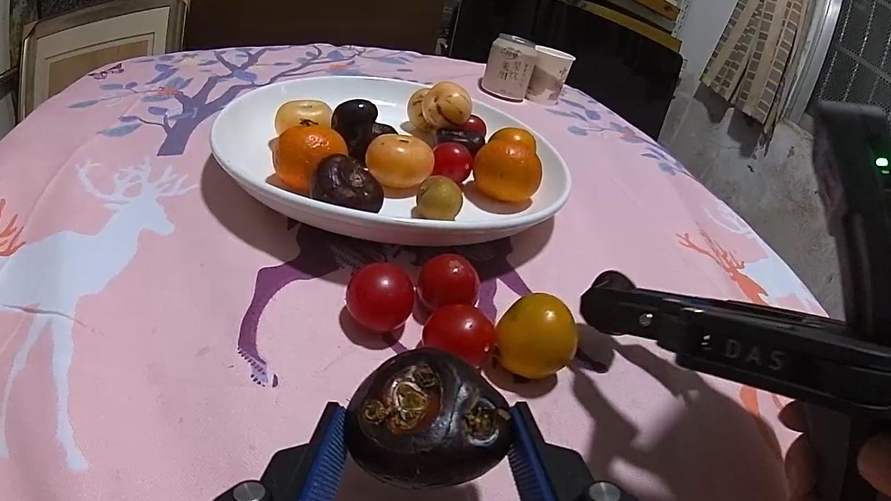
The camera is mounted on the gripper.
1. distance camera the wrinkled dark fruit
10.6 cm
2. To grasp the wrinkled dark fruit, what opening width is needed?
4.2 cm
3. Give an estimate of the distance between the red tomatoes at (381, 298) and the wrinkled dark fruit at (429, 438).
8.0 cm
